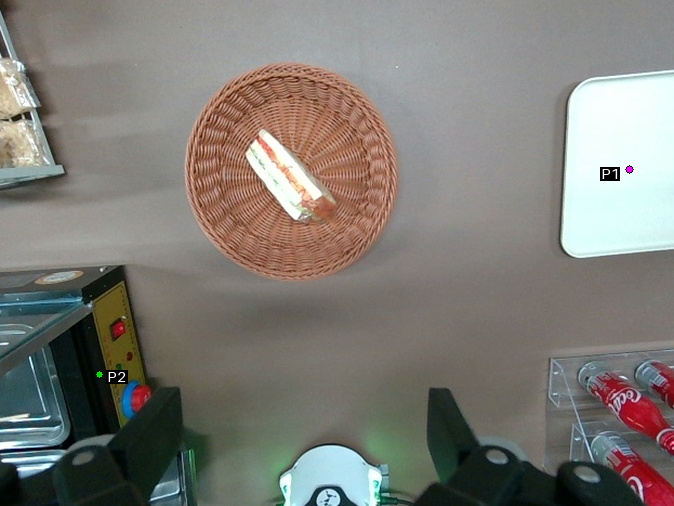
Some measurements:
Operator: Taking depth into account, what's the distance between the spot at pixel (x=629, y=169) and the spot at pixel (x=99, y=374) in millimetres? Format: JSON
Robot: {"result_mm": 827}
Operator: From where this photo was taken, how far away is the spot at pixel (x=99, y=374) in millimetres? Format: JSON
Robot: {"result_mm": 578}
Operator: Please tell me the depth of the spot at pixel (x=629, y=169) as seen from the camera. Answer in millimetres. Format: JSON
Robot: {"result_mm": 630}
